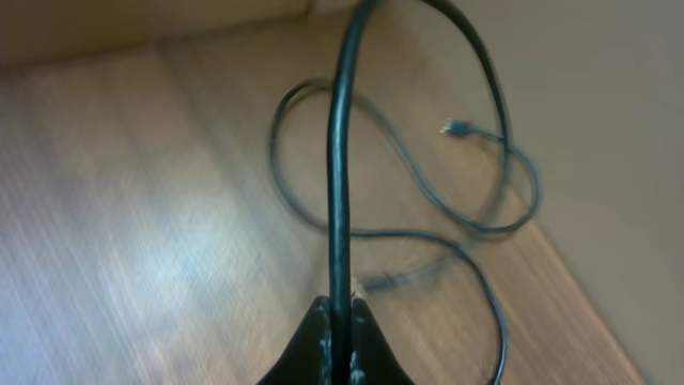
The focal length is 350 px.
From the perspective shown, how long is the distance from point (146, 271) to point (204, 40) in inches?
8.92

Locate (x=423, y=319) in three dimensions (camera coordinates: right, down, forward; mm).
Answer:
(71, 110, 304)

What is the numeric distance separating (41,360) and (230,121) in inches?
8.56

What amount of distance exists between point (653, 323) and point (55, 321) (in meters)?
0.49

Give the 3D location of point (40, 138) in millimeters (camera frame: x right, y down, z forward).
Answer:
(-233, -42, 264)

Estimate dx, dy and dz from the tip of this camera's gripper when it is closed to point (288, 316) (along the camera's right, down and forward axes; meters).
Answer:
(-0.042, 0.062, 0.176)

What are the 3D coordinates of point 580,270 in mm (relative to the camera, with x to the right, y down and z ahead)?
(247, 80, 357)

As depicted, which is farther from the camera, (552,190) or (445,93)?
(445,93)

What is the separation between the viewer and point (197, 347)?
0.24 meters

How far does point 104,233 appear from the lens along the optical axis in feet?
0.83

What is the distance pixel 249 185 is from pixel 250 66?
0.13 meters

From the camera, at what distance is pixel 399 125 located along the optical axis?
37.6 centimetres

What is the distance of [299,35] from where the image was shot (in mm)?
381

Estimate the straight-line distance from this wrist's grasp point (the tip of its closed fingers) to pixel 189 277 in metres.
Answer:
0.20

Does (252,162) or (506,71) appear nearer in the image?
(252,162)

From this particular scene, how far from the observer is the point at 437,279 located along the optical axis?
1.056 ft

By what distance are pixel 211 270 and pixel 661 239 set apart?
0.37 meters

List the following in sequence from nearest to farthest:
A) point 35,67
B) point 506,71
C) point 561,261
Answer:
point 35,67 < point 506,71 < point 561,261

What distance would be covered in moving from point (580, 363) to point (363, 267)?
0.24 m

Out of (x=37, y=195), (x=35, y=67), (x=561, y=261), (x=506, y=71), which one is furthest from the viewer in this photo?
(x=561, y=261)

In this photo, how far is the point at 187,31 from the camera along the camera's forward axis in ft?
1.09

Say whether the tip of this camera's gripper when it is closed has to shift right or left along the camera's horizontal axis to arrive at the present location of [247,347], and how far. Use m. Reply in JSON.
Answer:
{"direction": "left", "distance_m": 0.069}

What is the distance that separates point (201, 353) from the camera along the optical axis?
244 millimetres

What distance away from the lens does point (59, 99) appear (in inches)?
10.96

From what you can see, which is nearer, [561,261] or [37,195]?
[37,195]

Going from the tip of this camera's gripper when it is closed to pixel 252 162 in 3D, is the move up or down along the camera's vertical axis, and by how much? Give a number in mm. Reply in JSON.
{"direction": "up", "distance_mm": 62}

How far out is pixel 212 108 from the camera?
0.32 meters
